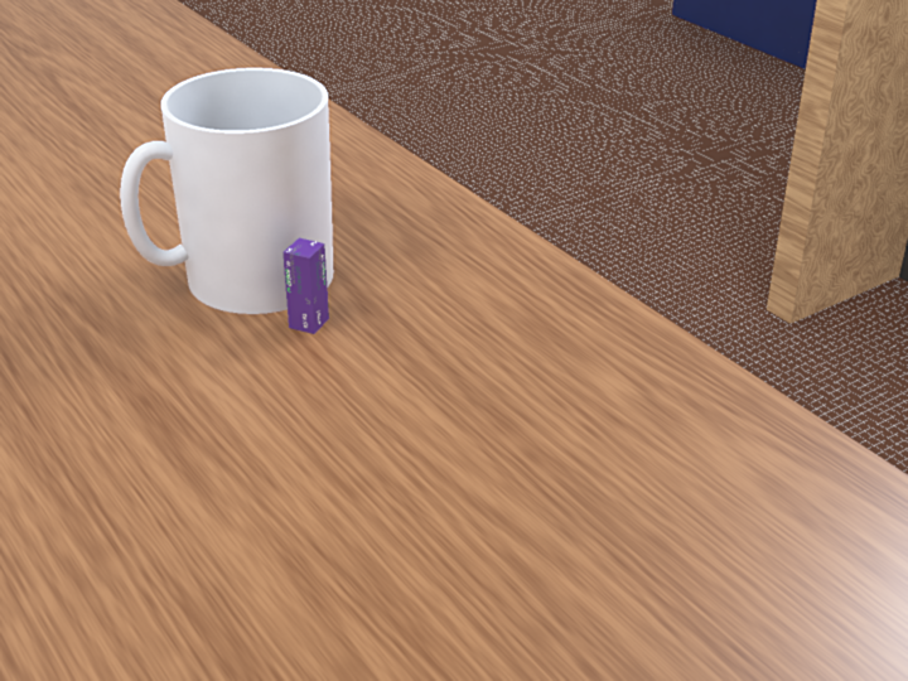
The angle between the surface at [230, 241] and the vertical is 1°.
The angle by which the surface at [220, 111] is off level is 89°.
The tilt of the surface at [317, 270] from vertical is 0°.
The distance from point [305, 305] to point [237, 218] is 6 cm.
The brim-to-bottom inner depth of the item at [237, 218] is 12 cm.
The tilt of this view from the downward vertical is 57°.
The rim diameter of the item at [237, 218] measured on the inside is 9 cm.
